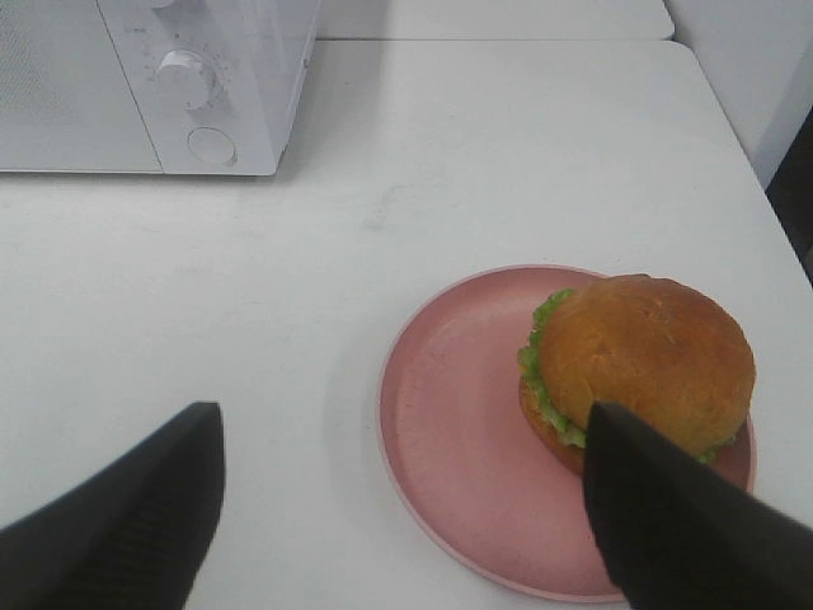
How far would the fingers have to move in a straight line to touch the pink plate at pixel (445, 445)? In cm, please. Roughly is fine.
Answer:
Close to 26 centimeters.
